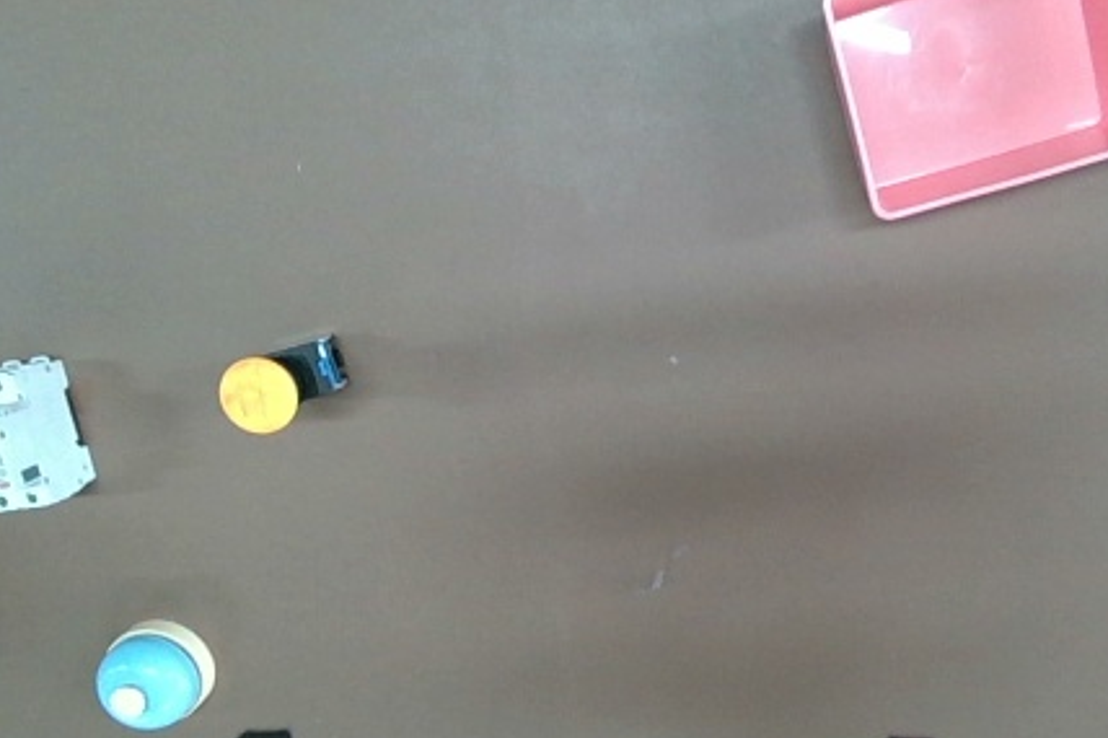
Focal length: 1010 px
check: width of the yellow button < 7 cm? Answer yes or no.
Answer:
yes
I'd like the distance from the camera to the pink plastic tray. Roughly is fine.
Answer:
around 52 cm
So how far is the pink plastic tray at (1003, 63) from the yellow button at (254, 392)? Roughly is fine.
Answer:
around 41 cm
